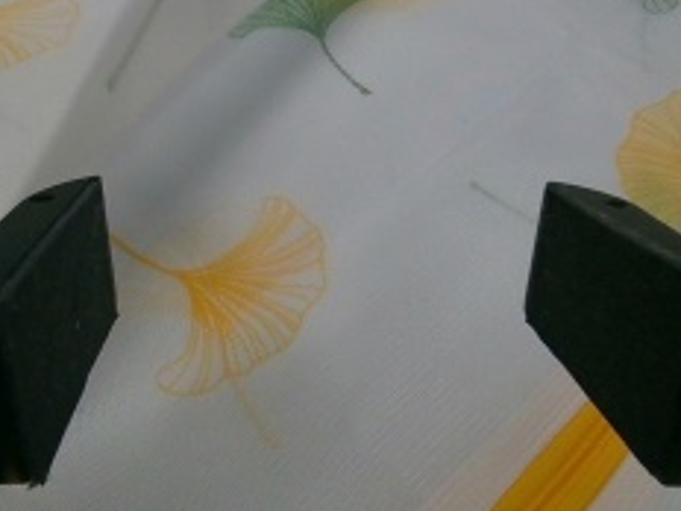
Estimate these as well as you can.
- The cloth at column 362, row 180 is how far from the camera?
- 16.7cm
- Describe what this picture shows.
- Two dark gripper fingers are held over a pale cloth printed with yellow and green fan-shaped leaves.
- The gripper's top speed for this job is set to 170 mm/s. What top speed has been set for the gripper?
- The top speed is set to 170 mm/s.
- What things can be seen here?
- A pale leaf-patterned cloth, two black gripper fingers and a yellow-orange strip.
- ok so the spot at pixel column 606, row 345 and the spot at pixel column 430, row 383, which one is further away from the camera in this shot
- The spot at pixel column 430, row 383
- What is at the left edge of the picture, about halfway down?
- a black gripper finger
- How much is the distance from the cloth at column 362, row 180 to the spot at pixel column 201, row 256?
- 4.6cm
